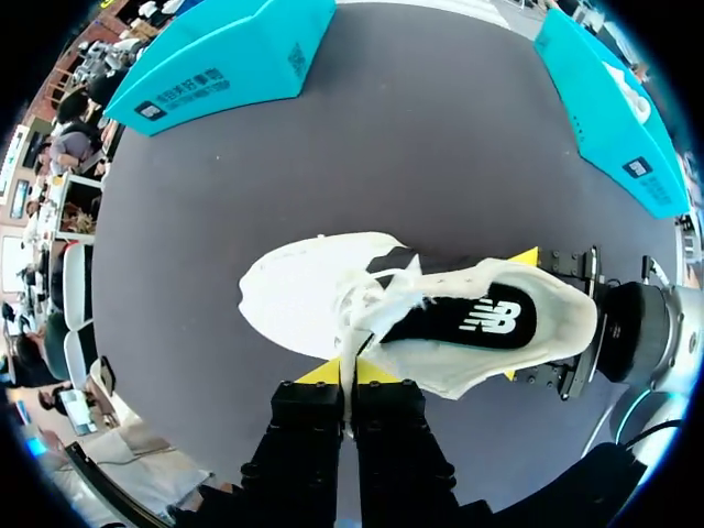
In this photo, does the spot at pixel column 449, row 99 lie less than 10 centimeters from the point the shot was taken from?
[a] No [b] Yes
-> [a]
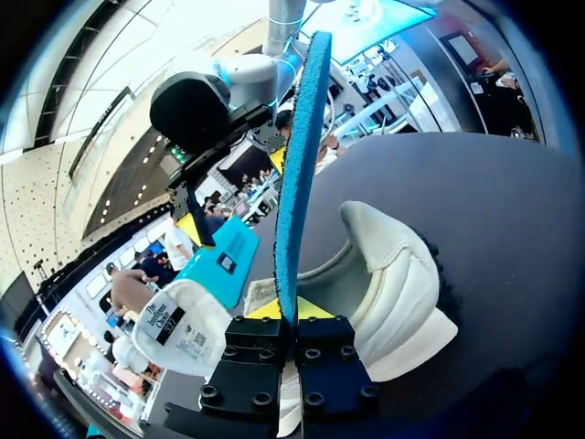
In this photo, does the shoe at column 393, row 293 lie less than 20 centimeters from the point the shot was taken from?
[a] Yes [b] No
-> [a]
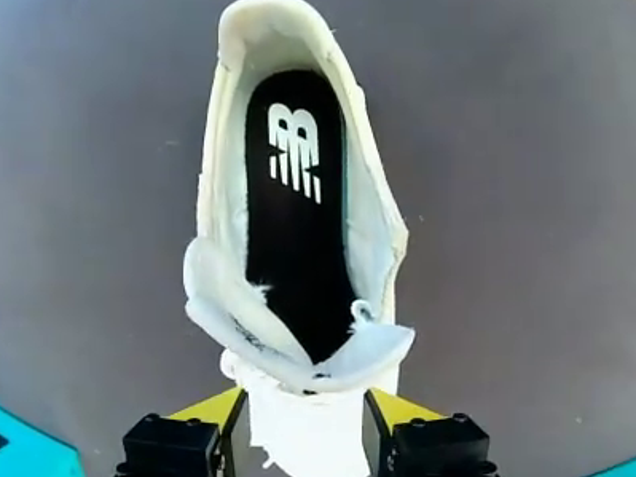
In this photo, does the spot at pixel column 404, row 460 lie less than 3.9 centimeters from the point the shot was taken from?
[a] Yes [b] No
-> [b]
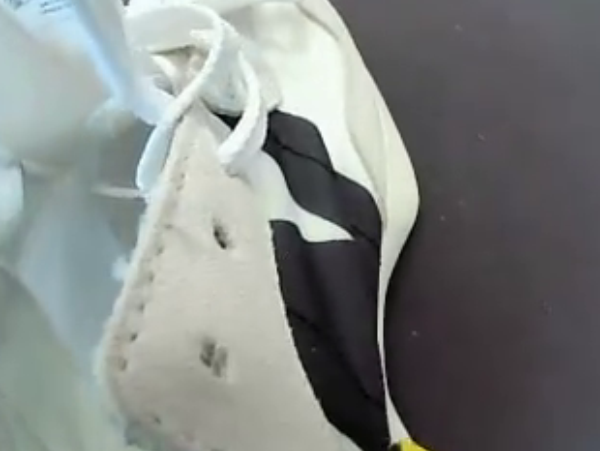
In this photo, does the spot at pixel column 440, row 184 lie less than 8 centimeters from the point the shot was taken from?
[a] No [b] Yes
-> [a]
